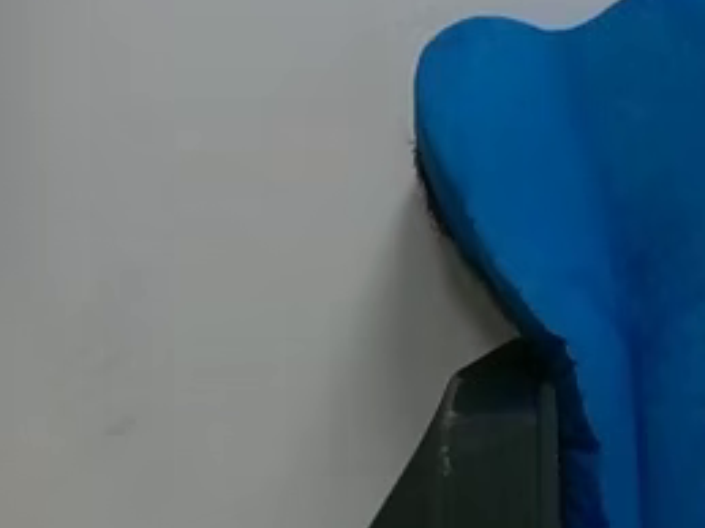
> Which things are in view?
Blue soft item, black gripper finger, pale surface
> Would the spot at pixel <649, 238> be farther from the viewpoint than the spot at pixel <270, 466>?
No.
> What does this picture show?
A soft-looking blue item with a dark, rough edge sits beside a black gripper finger, in front of a plain pale grey surface.
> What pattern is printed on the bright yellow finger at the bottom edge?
The finger at the bottom edge is black, not yellow, and has no printed pattern.
> How far is the point located at <616, 229> to the spot at pixel <159, 235>? A rough figure will do.
Approx. 5 cm.
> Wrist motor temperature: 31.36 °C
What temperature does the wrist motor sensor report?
31.36 °C
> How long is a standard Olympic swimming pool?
50 metres
> please estimate depth for the spot at pixel <676, 39>
A rough figure will do.
Approx. 10 cm.
> The point located at <616, 229> is how far from the camera? A rough figure will do.
Approx. 9 cm.
